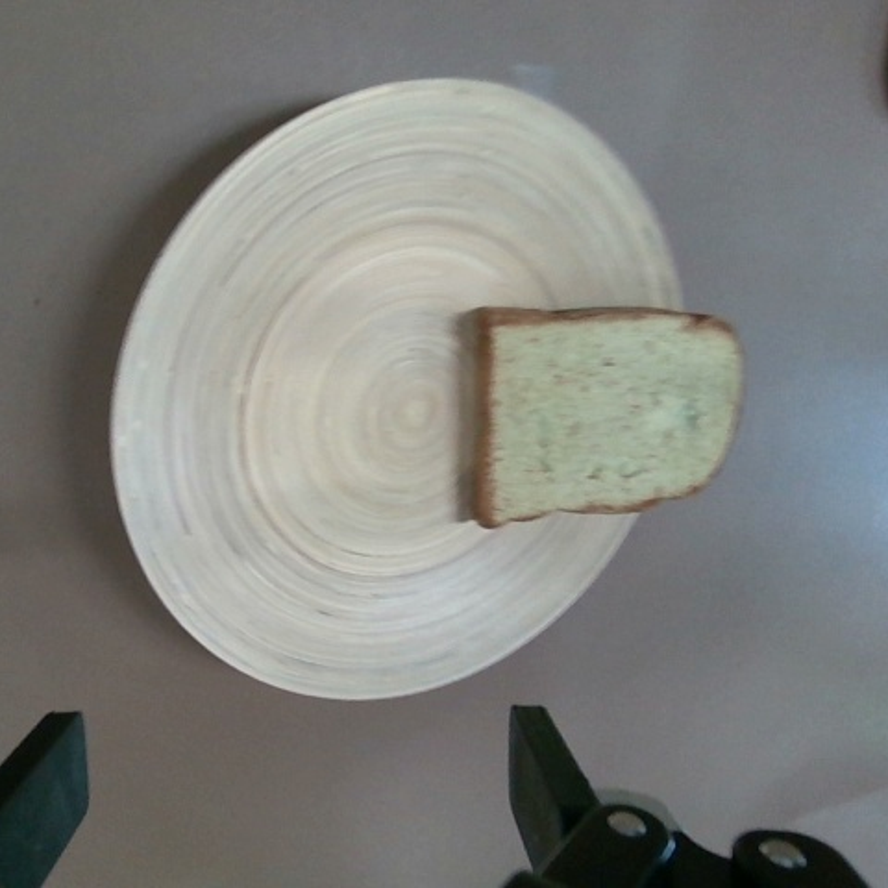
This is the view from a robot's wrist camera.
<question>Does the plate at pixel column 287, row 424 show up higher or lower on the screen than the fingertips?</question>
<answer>Higher.</answer>
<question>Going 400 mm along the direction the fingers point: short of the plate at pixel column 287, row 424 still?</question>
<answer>No.</answer>
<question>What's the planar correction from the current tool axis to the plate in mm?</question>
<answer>18 mm left, then 59 mm up.</answer>
